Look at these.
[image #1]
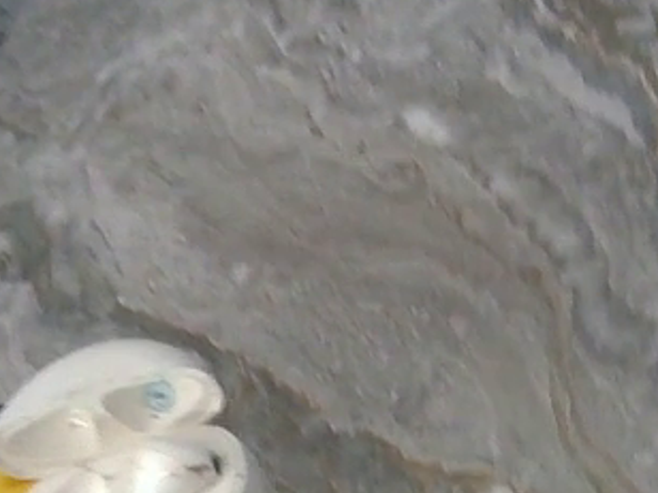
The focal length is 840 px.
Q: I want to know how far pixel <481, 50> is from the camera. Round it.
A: 15 in
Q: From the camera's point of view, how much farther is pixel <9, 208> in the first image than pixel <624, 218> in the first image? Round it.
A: 10 in
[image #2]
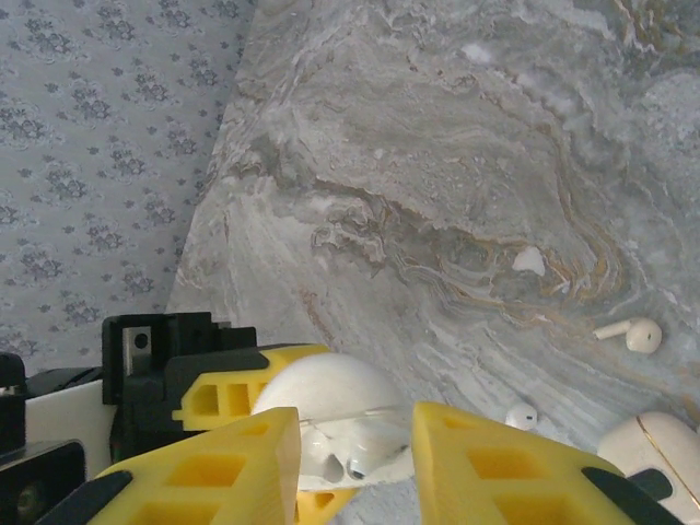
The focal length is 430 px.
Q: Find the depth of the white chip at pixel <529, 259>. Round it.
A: 11 in
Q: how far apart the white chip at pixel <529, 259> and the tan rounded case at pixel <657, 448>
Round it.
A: 5 in
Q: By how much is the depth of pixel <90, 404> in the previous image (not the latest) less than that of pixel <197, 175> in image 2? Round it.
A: 21 in
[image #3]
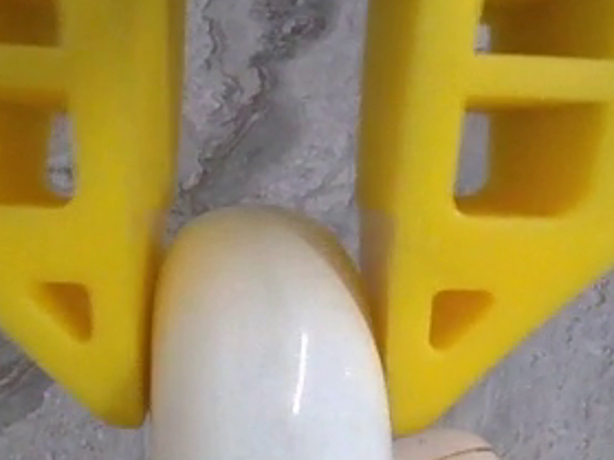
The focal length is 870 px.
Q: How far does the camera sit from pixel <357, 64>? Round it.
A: 17 in
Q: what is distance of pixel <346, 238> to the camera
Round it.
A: 14 in
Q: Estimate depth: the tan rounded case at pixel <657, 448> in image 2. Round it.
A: 8 in
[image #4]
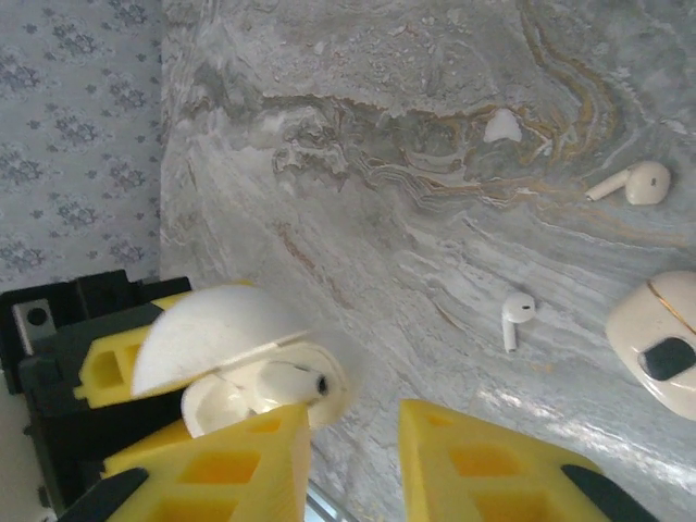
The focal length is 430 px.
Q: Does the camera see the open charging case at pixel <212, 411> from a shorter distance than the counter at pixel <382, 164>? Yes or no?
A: yes
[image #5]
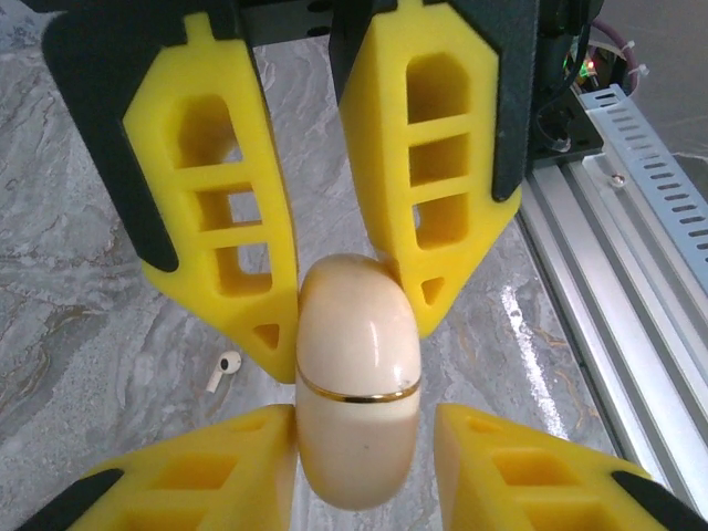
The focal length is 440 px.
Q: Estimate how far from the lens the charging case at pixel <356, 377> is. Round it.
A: 3 in
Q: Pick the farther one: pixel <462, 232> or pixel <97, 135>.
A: pixel <462, 232>
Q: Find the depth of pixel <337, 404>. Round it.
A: 3 in
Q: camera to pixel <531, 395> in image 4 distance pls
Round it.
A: 9 in
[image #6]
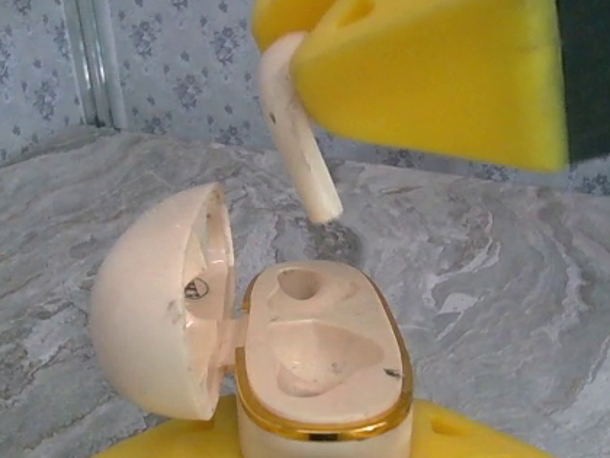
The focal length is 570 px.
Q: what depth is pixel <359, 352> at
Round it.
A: 3 in
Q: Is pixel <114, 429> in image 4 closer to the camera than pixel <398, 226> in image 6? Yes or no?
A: yes
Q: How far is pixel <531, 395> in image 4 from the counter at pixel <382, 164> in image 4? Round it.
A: 7 in
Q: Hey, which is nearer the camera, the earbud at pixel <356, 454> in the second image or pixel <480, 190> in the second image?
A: the earbud at pixel <356, 454> in the second image
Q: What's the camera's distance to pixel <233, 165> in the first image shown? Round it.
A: 18 in
